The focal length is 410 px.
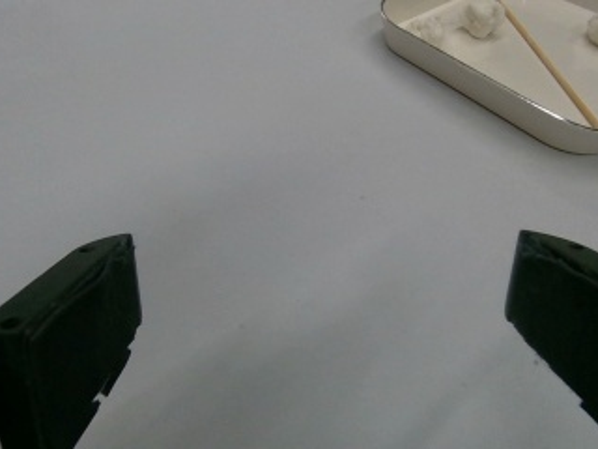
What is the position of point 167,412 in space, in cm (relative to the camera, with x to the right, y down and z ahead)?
(-3.9, 5.6, 11.8)

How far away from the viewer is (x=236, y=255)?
15.1 centimetres

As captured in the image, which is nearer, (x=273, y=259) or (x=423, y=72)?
(x=273, y=259)

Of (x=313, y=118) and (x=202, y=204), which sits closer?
(x=202, y=204)

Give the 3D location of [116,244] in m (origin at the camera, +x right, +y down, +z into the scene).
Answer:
(-0.037, 0.004, 0.081)

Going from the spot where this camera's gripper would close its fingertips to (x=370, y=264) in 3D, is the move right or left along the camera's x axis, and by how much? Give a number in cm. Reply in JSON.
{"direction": "right", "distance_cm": 2.2}

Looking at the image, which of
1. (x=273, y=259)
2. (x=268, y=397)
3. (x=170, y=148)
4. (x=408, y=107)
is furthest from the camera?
(x=408, y=107)

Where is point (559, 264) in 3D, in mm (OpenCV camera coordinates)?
(49, 8, 77)

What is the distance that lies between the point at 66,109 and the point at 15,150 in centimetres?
3.3

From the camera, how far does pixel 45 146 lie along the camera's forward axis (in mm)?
182

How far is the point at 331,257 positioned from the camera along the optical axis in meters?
0.153

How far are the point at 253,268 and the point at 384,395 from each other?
6.1 centimetres

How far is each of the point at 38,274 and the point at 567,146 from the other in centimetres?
22.5

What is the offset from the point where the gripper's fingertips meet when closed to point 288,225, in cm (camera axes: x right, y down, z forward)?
(-0.9, -0.7, 4.7)

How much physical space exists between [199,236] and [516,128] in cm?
16.0

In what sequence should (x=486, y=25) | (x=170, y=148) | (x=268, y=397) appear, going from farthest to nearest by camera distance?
(x=486, y=25)
(x=170, y=148)
(x=268, y=397)

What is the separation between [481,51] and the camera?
0.777 feet

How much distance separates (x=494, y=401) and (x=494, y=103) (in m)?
0.138

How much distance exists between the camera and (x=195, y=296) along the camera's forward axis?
0.141 metres

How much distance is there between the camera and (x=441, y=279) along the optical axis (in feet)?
0.490

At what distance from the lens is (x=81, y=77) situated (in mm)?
214

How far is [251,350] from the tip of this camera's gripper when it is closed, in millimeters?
42

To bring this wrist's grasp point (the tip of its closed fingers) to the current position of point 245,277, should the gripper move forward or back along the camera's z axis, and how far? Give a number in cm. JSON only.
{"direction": "forward", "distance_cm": 3.2}

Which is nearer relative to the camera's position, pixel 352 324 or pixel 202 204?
pixel 352 324

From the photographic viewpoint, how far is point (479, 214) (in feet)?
0.551

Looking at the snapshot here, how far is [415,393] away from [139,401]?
0.084m

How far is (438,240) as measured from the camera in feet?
0.524
